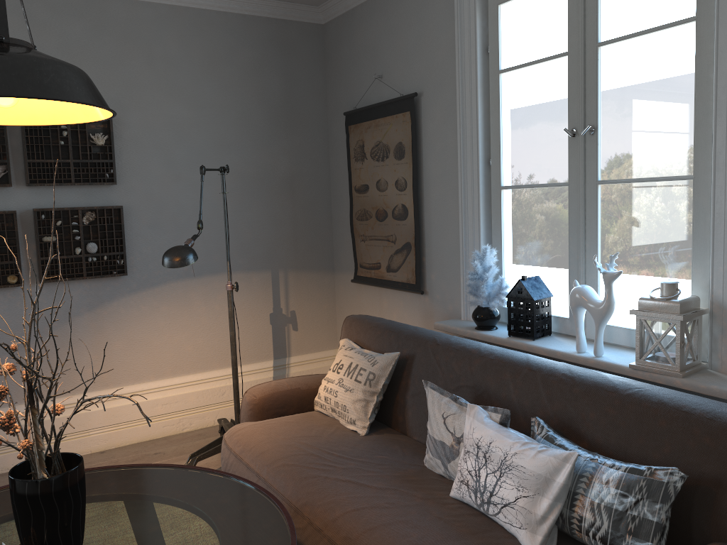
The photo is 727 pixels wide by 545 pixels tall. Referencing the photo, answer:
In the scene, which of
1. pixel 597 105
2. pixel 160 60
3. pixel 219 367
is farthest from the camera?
pixel 219 367

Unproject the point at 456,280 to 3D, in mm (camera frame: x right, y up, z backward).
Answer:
(500, -66, -3401)

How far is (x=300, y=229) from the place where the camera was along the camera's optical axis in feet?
14.4

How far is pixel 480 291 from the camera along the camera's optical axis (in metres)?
3.10

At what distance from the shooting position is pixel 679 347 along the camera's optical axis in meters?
2.16

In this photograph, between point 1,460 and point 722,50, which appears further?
point 1,460

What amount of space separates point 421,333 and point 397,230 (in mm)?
1104

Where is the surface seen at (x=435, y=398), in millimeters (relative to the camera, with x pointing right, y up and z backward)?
(262, -472, -2285)

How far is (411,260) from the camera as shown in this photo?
3671 mm

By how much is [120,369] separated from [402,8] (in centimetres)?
270

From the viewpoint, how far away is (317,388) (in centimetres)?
311

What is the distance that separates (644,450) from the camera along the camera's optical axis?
178 centimetres

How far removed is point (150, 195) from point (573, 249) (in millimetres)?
2492

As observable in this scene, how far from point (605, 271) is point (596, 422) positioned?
0.68m

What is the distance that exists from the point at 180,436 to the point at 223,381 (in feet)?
1.43

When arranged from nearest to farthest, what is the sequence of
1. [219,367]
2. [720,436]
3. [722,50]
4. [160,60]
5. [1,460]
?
[720,436] < [722,50] < [1,460] < [160,60] < [219,367]

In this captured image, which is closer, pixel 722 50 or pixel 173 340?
pixel 722 50

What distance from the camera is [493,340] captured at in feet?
9.57

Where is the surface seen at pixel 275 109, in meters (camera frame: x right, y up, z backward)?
(-0.59, 1.07, -4.22)

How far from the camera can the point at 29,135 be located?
3.46 m

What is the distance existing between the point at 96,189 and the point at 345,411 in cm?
205

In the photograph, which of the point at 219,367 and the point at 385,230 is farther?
the point at 219,367

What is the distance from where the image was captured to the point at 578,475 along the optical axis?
69.5 inches
